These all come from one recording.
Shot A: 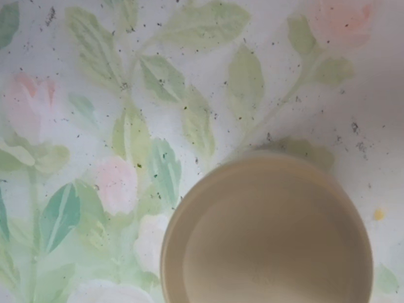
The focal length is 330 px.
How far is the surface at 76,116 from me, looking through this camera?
25.4 cm
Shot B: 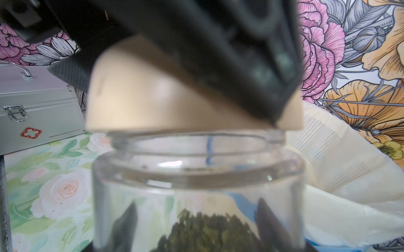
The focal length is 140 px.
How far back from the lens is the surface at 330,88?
40.6 cm
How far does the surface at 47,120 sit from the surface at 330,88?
80.8 cm
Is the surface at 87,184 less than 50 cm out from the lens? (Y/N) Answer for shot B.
Y
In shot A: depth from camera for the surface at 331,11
20.8 cm
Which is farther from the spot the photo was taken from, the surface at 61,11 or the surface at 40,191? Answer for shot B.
the surface at 40,191
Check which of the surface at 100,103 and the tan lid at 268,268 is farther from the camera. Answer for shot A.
the surface at 100,103
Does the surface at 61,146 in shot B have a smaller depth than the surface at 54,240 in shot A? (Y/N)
N
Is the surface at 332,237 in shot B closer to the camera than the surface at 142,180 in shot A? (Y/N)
Y
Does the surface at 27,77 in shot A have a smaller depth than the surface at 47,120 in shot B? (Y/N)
Y
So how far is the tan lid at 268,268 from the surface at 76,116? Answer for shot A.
18.1 cm
